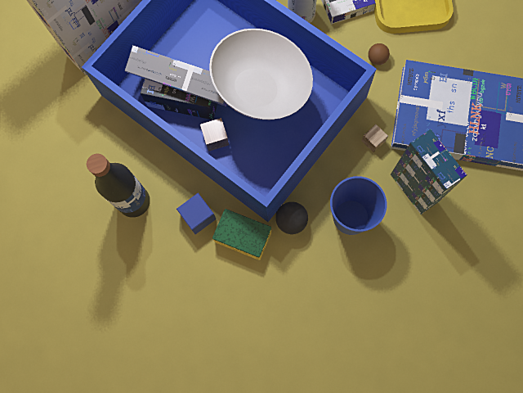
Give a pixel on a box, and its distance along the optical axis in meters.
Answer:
(172, 74), 1.064 meters

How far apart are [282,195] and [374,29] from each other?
0.395m

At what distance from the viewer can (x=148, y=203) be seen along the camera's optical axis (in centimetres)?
109.6

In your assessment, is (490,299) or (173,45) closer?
(490,299)

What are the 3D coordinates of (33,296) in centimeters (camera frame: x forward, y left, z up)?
(107.2, 39.8, -17.5)

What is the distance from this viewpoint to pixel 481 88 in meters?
1.109

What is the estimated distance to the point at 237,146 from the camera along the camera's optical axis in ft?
3.691

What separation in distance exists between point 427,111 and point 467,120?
7.2 centimetres

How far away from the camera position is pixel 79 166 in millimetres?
1128

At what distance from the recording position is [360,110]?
3.734 ft

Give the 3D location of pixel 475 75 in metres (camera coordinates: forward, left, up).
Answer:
(1.115, -0.389, 0.219)

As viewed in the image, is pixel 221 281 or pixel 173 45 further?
pixel 173 45

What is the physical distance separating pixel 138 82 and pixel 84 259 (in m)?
0.345

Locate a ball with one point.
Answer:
(292, 218)

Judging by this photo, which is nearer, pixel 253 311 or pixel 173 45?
pixel 253 311

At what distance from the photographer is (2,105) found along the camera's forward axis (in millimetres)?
1162

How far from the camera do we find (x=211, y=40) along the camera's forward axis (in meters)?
1.179

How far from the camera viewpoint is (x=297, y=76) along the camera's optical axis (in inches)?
41.68

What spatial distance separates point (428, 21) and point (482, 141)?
0.253 metres
